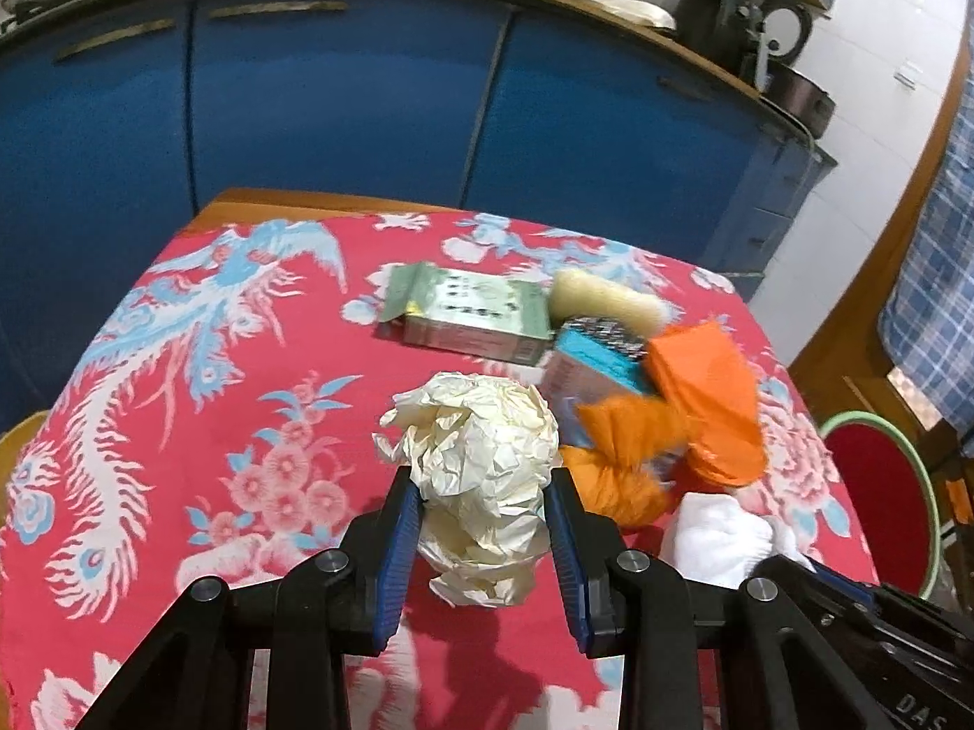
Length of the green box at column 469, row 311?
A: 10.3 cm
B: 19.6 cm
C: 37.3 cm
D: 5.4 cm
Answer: A: 10.3 cm
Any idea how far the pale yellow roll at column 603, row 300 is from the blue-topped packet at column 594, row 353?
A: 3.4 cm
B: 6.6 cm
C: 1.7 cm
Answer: B: 6.6 cm
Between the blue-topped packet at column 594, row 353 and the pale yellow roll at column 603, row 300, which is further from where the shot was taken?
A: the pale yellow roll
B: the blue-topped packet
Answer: A: the pale yellow roll
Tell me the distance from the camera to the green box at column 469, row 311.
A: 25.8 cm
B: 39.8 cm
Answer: A: 25.8 cm
